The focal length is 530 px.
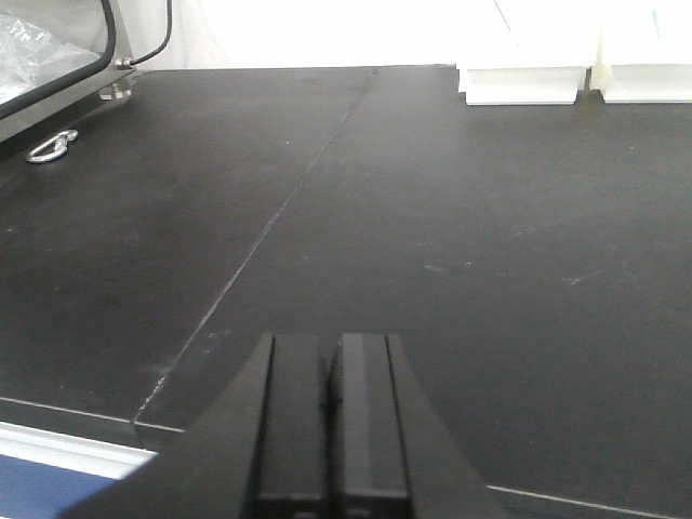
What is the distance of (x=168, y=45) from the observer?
0.955 meters

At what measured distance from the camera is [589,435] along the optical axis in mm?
262

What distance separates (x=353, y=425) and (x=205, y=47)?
958 mm

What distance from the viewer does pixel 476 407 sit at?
0.283 meters

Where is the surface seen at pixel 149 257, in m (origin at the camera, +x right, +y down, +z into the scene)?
(-0.156, 0.019, 0.455)

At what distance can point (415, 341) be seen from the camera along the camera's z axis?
331mm

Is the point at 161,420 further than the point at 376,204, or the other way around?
the point at 376,204

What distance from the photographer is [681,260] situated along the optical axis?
37.3 cm

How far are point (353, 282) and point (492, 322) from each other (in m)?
0.104

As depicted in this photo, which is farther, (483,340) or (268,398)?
(483,340)

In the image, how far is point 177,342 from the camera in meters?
0.356

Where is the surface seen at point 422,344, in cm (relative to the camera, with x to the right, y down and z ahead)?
(5.4, 6.7, 32.7)

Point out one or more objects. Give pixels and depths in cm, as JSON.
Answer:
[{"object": "metal-framed case", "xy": [49, 60], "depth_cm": 80.8}, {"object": "black benchtop", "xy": [454, 216], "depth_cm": 45.8}]

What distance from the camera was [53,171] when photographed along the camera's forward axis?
647 millimetres

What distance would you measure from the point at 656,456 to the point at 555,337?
0.085 metres

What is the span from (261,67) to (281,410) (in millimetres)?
930

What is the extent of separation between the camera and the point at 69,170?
64.6 cm

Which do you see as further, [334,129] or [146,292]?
[334,129]
